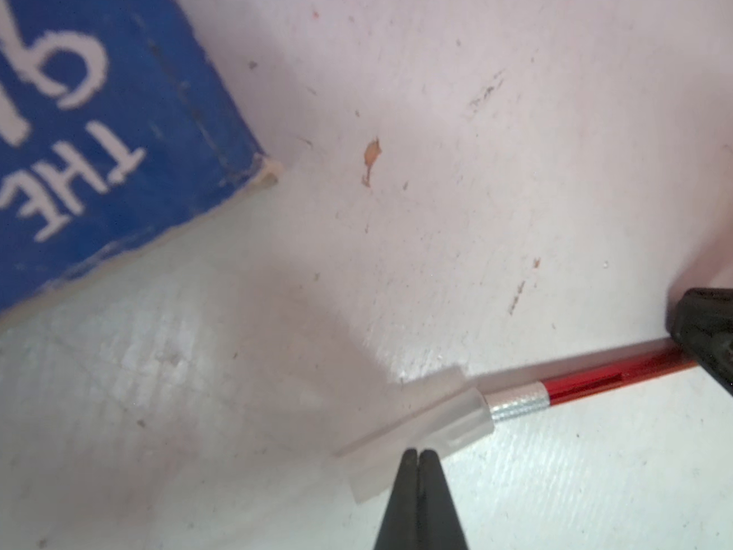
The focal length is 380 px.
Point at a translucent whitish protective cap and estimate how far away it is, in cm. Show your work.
Position in the image: (454, 423)
Edge pixels: (349, 479), (486, 404)
Size in pixels = √((486 - 349)² + (479 - 404)²) = 156 px
Physical size ≈ 4.4 cm
Distance = focal length · physical size / size in pixels = 380 · 4.4 / 156 = 10.7 cm
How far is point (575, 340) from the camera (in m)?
0.12
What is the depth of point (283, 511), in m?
0.10
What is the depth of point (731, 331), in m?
0.12
